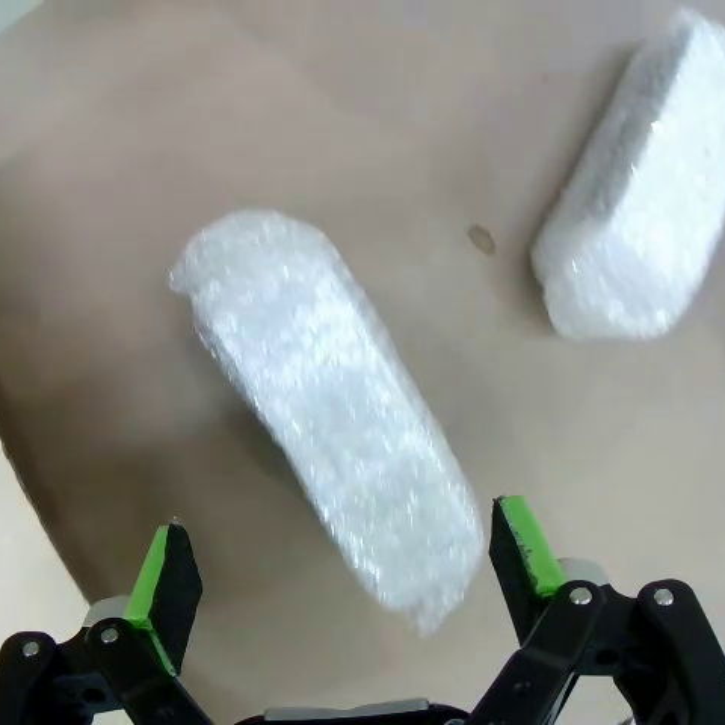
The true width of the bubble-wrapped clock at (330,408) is 0.053 meters.
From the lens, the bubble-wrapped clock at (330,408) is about 0.194 meters away.
